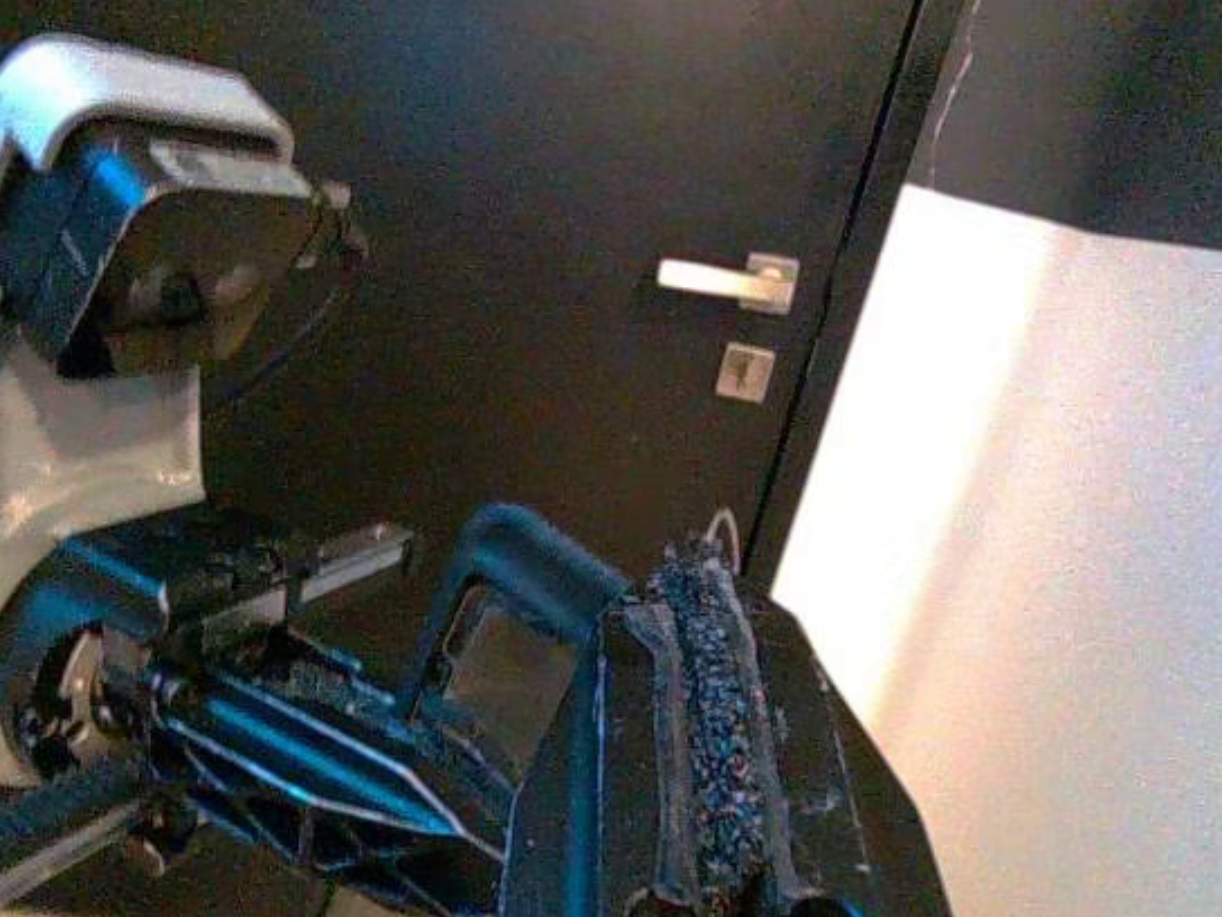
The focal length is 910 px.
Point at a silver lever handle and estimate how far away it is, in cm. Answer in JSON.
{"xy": [764, 288], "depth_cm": 85.2}
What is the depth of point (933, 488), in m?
0.930
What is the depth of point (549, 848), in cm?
7.2
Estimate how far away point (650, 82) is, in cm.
80.3
